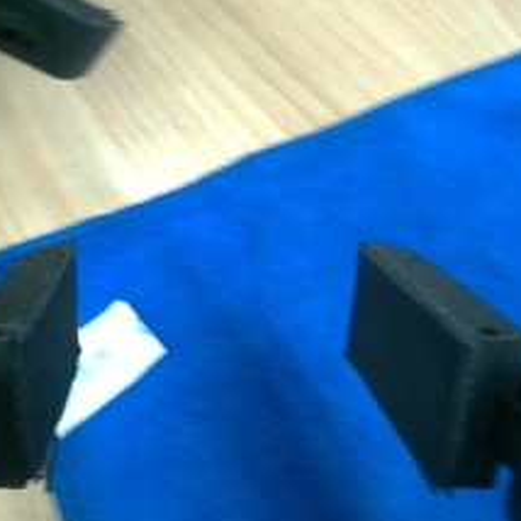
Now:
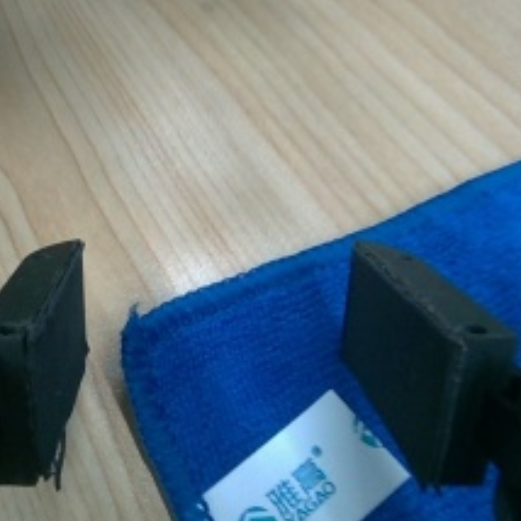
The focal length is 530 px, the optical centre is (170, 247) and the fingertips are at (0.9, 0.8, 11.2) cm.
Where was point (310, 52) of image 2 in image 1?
[154, 68]
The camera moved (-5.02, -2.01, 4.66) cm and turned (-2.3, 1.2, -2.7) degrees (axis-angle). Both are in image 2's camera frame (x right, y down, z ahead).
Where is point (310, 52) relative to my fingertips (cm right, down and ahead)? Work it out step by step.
Same point in image 1: (154, 68)
Lens distortion: small
With the camera's turn undone = (154, 68) rotated by (2.3, -1.2, 2.7) degrees = (152, 43)
Parallax in x = 152 - 310 = -158 px
Pixels from centre = 152 - 170 = -18 px
Depth = (focal length × move right - pixels from centre × move ahead) / parallax = (530 × (-5.02) - (-18) × 4.66) / (-158) = (-2660.6 - (-83.88)) / (-158) = -2576.72 / (-158) = 16.3 cm
Right of the camera = (x - centre x) × depth / focal length = (310 - 170) × 16.3 / 530 = 4.3 cm
Down from the camera = (y - centre y) × depth / focal length = (52 - 247) × 16.3 / 530 = -6.0 cm
Offset = (right, down, depth) - fingertips = (4.3, -6.0, 16.3) - (0.9, 0.8, 11.2) = (3.4, -6.8, 5.1) cm
Between the fingers? no
